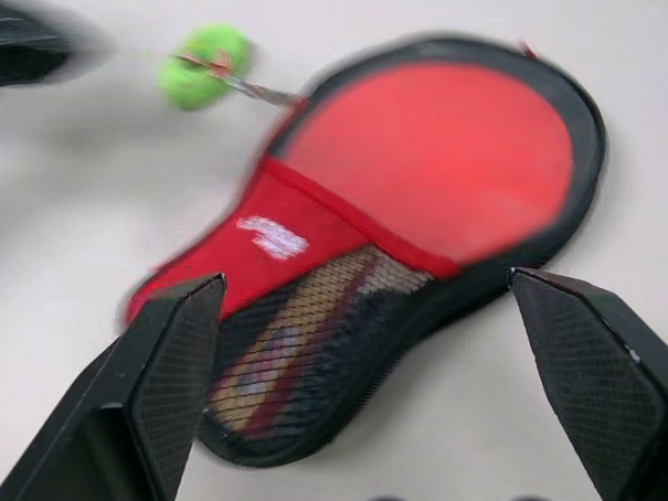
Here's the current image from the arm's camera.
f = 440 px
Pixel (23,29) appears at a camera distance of 164 mm.
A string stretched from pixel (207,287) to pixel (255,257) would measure 120 mm.
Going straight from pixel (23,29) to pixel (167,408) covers 176 mm.
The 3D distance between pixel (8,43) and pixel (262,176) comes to 122 mm.
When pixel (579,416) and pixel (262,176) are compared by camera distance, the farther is pixel (262,176).
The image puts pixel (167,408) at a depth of 68 mm.
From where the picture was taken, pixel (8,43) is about 157 mm away.
